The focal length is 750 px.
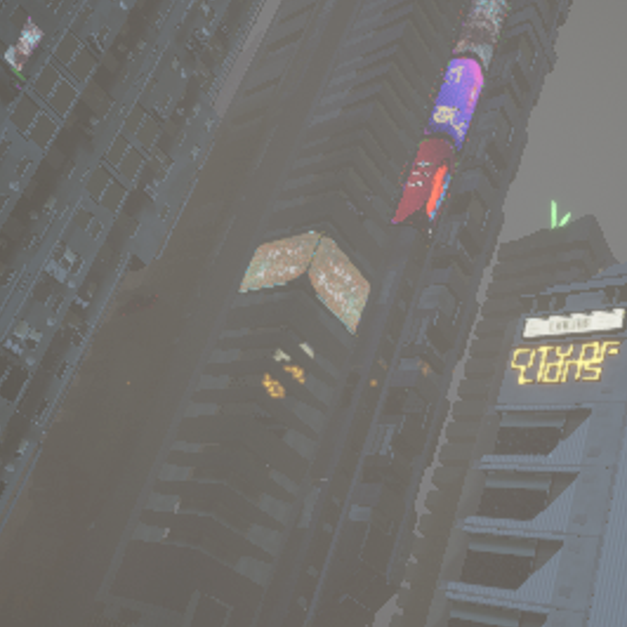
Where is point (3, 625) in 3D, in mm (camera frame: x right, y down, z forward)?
(-25496, 25726, 58196)

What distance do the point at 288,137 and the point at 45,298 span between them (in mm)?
41790

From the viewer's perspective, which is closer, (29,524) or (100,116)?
(100,116)

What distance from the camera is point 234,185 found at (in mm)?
80344

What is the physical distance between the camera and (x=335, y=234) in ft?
241

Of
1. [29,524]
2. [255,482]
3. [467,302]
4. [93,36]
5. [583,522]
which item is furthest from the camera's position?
[467,302]

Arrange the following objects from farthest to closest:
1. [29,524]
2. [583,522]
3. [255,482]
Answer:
[29,524], [255,482], [583,522]

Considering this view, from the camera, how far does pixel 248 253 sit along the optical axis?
252ft

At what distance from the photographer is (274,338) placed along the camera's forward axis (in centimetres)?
6649

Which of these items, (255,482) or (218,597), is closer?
(218,597)

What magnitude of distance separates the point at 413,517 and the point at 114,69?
4407 centimetres

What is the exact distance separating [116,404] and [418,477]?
28.2 m

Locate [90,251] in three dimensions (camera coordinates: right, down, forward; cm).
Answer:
(-1484, -376, 5154)

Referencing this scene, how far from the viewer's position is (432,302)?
75.7 m

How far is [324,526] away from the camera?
2505 inches

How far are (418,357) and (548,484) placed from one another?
56.9 feet

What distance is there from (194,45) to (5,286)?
79.1 feet

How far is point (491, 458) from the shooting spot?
2600 inches

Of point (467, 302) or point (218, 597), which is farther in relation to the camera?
point (467, 302)

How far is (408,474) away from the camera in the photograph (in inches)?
2670

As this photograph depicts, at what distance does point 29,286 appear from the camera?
157 ft

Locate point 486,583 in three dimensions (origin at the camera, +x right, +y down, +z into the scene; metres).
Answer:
(14.29, 22.32, 59.27)

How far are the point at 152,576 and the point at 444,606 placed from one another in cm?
2541
